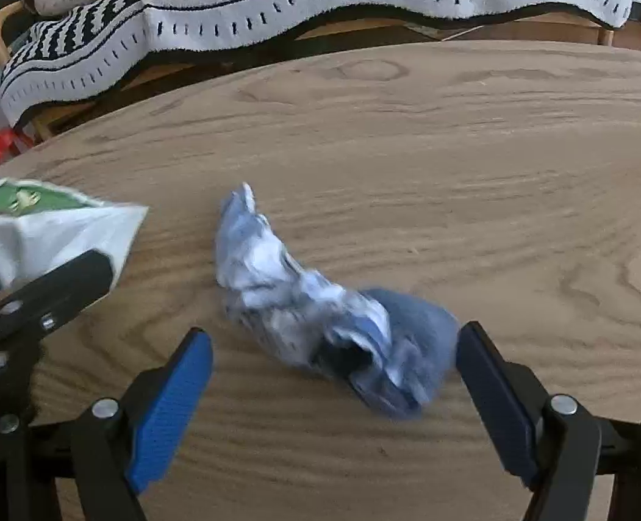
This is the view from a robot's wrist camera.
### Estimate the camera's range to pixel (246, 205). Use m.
roughly 0.16 m

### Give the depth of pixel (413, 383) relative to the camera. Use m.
roughly 0.09 m

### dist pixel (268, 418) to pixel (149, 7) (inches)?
roughly 31 in

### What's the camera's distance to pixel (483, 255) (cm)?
roughly 14 cm

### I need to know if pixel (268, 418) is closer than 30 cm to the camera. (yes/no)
yes

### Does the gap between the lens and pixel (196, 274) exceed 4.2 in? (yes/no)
yes

